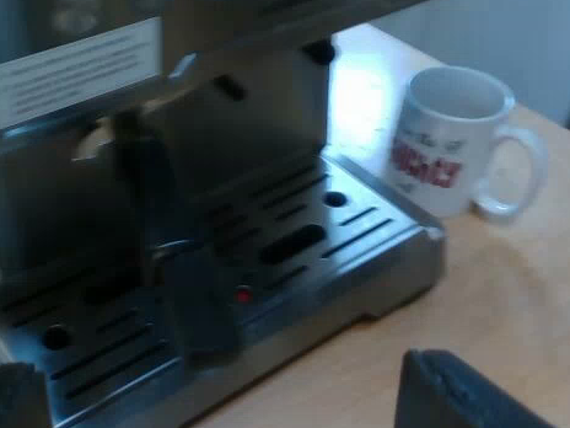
Which sits further from the lens, the white mug or the steel espresso machine?
The white mug
From this photo, how wide is the white mug?
11.0cm
How far does the steel espresso machine @ (100, 191) sit from the white mug @ (452, 126)?
26.4cm
